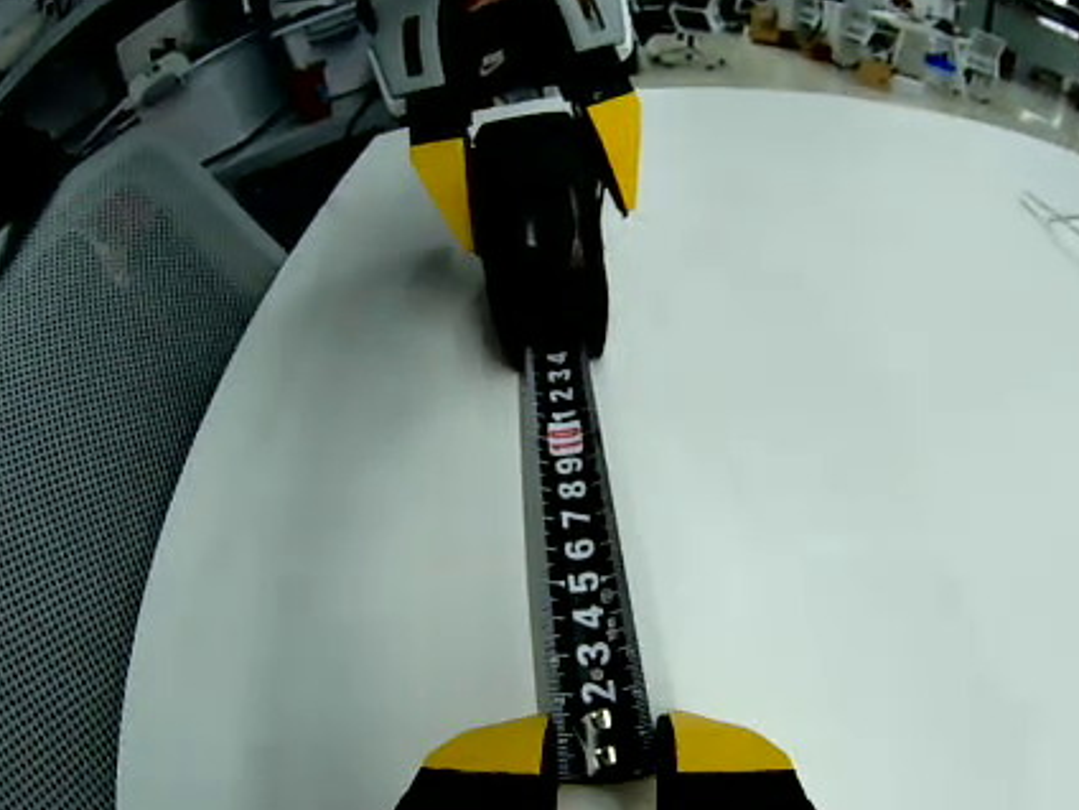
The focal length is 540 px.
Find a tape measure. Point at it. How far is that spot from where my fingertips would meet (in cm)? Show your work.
Where the fingertips would meet: at (623, 696), depth ≈ 12.5 cm
Tape measure: at (599, 711), depth ≈ 11.6 cm
Forward = object depth − fingertip depth = 11.6 − 12.5 = -0.9 cm
Right of the fingertips ≈ -0.6 cm
Down from the fingertips ≈ -0.1 cm
Distance = √(forward² + right² + down²) = √((-0.9)² + (-0.6)² + (-0.1)²) = 1.1 cm
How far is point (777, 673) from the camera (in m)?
0.131
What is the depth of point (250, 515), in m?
0.174
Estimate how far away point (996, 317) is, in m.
0.216
